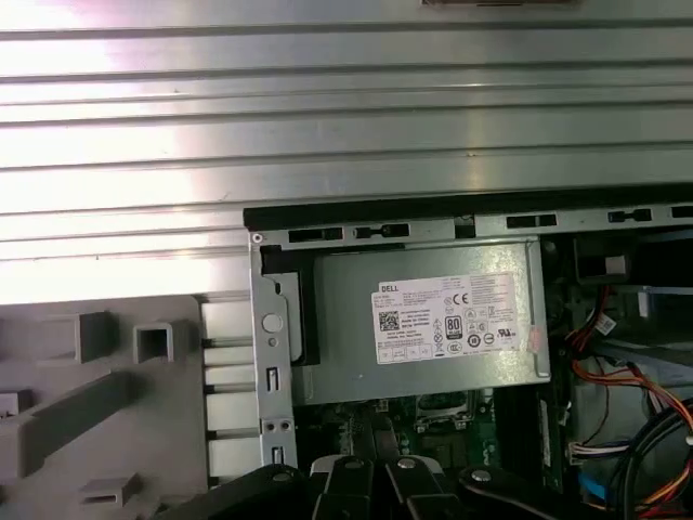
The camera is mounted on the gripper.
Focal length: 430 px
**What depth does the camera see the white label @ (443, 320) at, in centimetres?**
approximately 22.4 centimetres

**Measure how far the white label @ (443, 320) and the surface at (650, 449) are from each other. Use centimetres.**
approximately 29.4 centimetres

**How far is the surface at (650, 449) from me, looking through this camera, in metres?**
approximately 0.372 metres

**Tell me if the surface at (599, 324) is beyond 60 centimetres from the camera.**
no

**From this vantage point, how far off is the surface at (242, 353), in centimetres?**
approximately 37.5 centimetres

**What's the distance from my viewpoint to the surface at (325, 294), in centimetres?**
approximately 22.2 centimetres

